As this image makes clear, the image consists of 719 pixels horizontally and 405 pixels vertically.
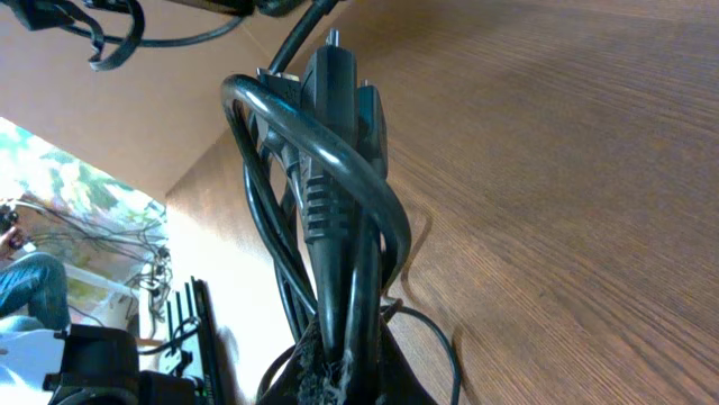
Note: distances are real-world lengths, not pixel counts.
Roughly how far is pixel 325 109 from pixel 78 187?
2.612 m

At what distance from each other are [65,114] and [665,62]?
2.833ft

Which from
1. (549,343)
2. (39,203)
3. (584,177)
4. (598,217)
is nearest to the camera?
(549,343)

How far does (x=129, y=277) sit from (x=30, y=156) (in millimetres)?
933

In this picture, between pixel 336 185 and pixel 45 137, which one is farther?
pixel 45 137

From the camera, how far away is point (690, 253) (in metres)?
0.242

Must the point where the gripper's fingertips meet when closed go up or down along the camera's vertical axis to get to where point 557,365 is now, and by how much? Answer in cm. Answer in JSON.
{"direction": "down", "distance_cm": 7.9}

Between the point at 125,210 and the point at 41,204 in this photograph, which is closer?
the point at 41,204

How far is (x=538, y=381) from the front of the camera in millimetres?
252

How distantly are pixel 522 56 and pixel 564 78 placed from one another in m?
0.068

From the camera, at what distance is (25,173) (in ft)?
6.440

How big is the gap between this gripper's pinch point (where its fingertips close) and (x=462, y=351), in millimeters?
231

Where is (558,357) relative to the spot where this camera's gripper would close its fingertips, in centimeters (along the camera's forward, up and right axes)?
(15.8, -7.4, 14.2)

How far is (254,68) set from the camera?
77.2cm

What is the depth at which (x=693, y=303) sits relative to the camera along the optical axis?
229 mm

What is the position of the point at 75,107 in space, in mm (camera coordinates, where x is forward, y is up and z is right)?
(652, 169, -507)

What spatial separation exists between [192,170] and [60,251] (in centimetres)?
197.8

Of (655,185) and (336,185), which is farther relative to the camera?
(655,185)

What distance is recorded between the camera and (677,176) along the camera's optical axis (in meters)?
0.270

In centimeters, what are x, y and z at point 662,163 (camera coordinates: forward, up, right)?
(28.1, 2.9, 23.7)

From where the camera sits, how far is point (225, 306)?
49.0 cm

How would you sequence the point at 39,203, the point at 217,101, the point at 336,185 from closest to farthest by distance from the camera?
the point at 336,185
the point at 217,101
the point at 39,203

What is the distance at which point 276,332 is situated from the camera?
16.33 inches

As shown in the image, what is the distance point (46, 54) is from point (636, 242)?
0.837m

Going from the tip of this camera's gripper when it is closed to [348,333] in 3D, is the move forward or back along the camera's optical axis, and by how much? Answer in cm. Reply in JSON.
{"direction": "back", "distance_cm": 2.2}

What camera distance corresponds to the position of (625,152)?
301 millimetres

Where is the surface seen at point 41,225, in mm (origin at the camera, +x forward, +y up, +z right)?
(2062, -140, -1803)
